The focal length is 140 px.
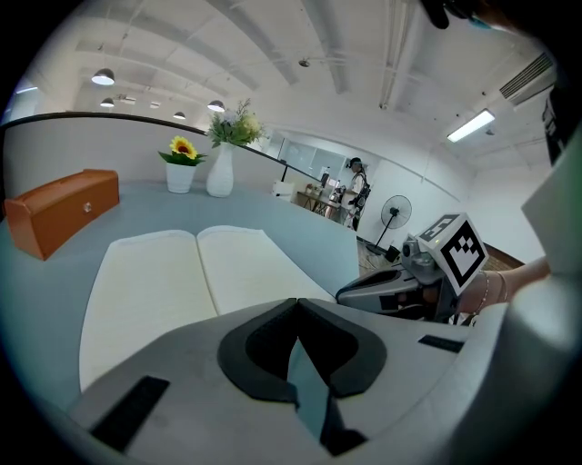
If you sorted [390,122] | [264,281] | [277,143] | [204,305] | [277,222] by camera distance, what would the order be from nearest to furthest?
[204,305], [264,281], [277,222], [390,122], [277,143]

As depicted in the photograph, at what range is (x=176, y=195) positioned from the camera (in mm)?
352

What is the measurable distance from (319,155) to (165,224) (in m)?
4.326

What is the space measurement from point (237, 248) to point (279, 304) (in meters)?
0.171

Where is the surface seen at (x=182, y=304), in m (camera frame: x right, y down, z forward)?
(-0.111, 0.074, 0.106)

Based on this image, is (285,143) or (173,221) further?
(285,143)

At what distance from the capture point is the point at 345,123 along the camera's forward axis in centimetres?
278.3

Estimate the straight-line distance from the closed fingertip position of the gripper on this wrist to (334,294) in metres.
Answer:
0.126

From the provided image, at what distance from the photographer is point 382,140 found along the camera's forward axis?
257.8 cm

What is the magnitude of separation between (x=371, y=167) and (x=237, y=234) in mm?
3954

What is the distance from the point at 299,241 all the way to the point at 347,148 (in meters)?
3.880

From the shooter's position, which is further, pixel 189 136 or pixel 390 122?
pixel 390 122

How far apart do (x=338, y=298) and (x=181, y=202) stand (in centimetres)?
44.7

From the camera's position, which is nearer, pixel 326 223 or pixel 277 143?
pixel 326 223

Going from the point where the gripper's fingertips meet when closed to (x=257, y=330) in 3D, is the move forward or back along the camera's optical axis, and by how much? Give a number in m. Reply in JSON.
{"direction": "back", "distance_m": 0.048}

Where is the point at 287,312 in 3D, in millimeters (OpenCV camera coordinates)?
(-4, 56, 86)

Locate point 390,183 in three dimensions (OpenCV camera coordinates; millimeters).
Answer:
(2346, -1175, 2800)

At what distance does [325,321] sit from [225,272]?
6.15 inches

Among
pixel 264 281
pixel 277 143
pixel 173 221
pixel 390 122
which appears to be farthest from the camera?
pixel 277 143

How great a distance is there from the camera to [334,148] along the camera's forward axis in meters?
3.437

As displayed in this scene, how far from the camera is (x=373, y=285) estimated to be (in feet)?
0.495

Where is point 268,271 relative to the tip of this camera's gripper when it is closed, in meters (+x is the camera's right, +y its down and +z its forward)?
(-0.047, 0.010, 0.103)

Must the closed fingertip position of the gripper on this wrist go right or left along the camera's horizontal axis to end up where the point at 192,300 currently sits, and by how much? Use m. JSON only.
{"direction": "left", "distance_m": 0.113}

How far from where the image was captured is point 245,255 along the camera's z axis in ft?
0.744

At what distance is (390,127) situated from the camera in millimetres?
2414

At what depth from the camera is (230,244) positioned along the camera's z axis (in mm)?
239

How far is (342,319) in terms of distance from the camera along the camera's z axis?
6.8 cm
